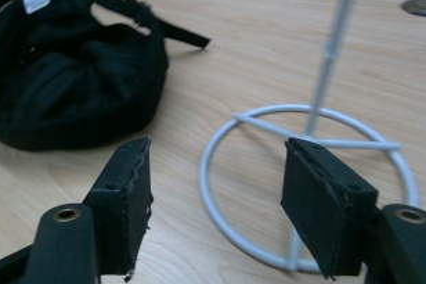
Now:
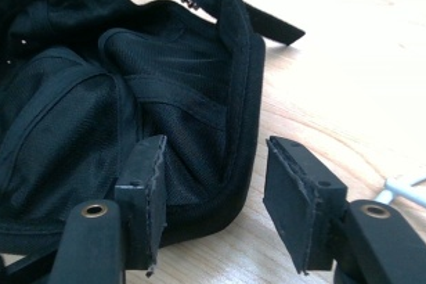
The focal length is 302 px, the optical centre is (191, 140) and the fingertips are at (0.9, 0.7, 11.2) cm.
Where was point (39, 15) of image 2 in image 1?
[44, 32]
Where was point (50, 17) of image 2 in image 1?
[51, 33]
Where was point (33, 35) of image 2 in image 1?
[39, 44]
